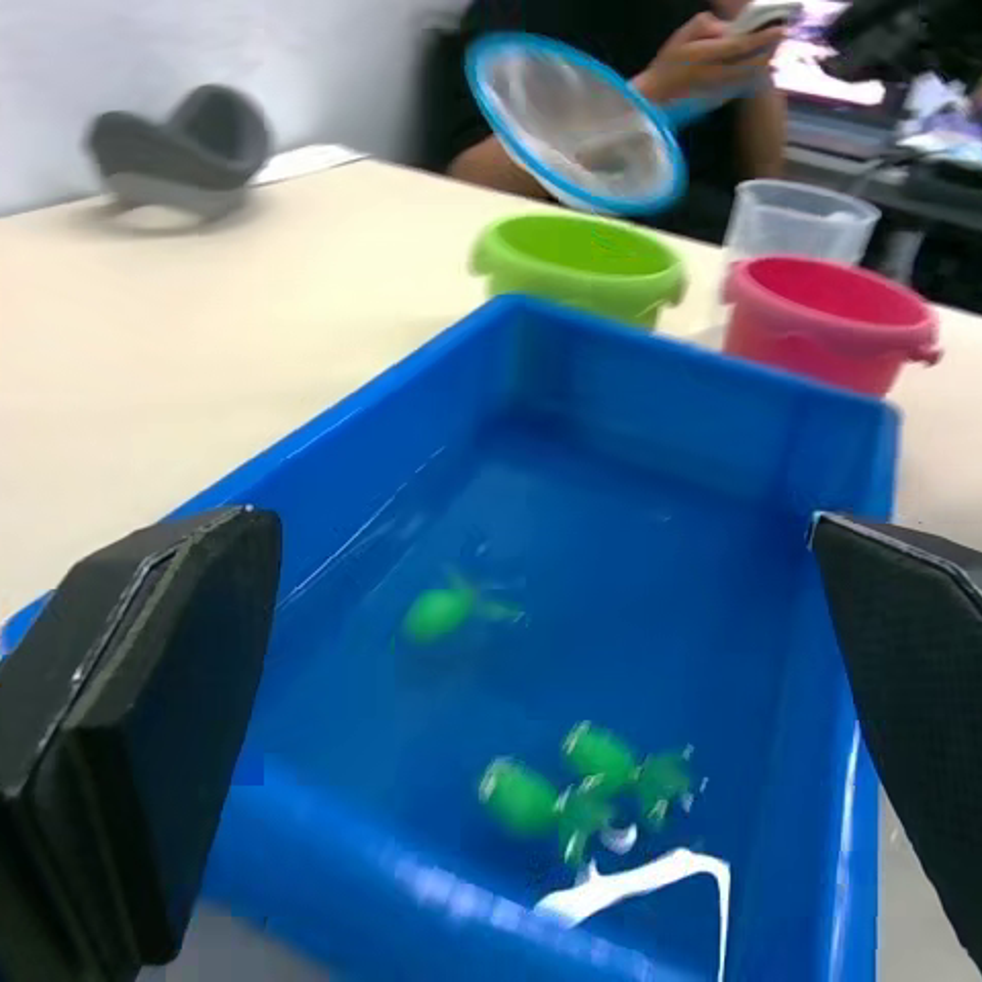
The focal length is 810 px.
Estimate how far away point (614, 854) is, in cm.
22.7
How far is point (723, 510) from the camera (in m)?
0.388
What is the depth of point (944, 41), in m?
0.354
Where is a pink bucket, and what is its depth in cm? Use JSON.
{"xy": [827, 322], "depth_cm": 41.1}
